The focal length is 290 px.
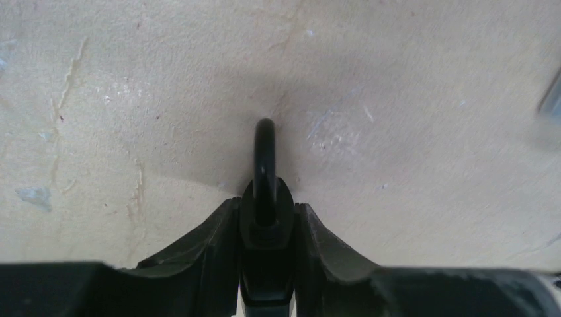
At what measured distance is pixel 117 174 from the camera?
0.145 meters

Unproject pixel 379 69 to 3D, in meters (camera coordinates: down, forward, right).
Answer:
(-0.041, 0.126, 0.042)

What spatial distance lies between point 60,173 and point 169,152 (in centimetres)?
5.7

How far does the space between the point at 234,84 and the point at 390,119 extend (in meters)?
0.077

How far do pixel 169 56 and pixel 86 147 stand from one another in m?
0.063

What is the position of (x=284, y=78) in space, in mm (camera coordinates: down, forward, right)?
(-36, 125, 0)

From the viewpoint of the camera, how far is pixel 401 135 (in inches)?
5.73

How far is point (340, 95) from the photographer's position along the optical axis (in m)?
0.131

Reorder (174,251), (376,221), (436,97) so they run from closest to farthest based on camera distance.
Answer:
(174,251) → (436,97) → (376,221)

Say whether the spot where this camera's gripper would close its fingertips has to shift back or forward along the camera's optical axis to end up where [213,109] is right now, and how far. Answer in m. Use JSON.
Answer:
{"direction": "back", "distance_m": 0.018}

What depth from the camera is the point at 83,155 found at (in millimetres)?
138

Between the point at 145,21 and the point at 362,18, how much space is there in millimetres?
85

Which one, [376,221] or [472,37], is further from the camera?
[376,221]

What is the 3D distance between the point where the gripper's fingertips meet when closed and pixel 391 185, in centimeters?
7.2

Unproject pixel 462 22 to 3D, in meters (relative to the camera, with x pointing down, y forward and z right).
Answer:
(-0.058, 0.118, 0.074)

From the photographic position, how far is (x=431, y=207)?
17.5 cm

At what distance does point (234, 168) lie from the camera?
0.487 feet

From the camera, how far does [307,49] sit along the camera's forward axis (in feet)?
0.390

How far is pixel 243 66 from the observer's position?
0.397ft

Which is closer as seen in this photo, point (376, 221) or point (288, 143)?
point (288, 143)

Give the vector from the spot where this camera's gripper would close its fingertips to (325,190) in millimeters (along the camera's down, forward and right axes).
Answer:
(-7, 13, 31)

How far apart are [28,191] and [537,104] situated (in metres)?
0.265

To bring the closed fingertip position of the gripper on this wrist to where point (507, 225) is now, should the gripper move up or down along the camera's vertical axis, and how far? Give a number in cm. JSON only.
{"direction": "down", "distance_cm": 1.9}

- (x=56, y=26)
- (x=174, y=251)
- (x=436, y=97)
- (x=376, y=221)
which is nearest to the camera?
(x=174, y=251)

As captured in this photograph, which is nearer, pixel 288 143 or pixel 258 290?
pixel 258 290

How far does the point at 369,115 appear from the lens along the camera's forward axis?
0.138 m

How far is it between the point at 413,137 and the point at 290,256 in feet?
0.294
